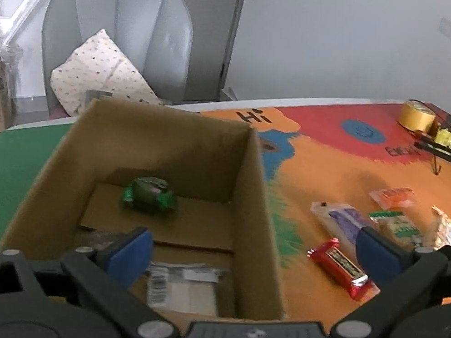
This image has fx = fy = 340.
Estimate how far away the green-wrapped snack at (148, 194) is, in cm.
31.5
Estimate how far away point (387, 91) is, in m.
1.230
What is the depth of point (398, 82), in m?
1.181
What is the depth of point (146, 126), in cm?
30.5
